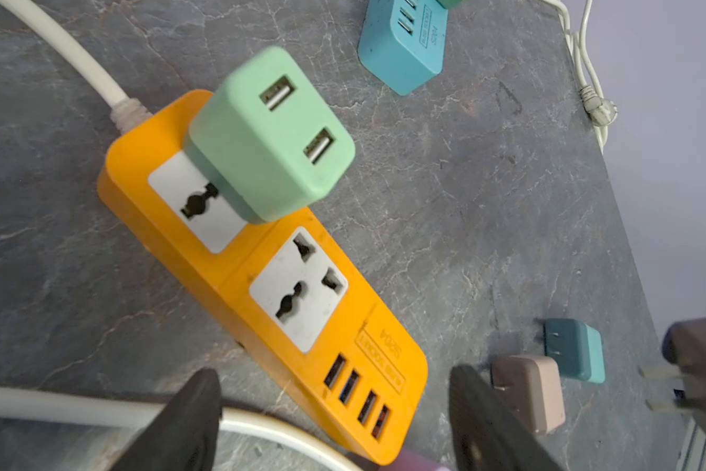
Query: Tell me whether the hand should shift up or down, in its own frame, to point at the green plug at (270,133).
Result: Up.
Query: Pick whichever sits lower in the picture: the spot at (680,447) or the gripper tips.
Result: The spot at (680,447).
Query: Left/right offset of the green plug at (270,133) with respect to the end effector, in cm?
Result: Left 1.4cm.
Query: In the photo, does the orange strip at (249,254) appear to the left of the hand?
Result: Yep.
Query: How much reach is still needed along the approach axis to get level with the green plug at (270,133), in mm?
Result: 29mm.
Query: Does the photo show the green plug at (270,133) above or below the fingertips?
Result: Above.
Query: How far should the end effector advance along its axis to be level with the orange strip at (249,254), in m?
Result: 0.046m.
